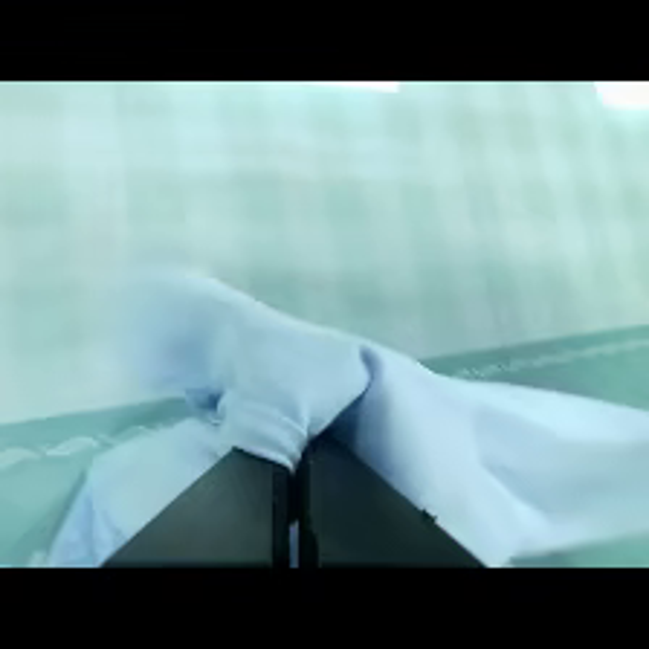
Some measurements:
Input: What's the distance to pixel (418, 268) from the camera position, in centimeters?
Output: About 57.9 centimeters
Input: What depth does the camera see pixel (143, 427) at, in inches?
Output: About 16.7 inches
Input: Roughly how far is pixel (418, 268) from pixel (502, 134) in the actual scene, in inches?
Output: About 7.7 inches
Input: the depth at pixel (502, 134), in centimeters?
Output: About 67.5 centimeters
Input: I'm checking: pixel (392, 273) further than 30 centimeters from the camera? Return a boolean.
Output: True
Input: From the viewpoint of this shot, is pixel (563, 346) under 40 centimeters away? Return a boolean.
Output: False
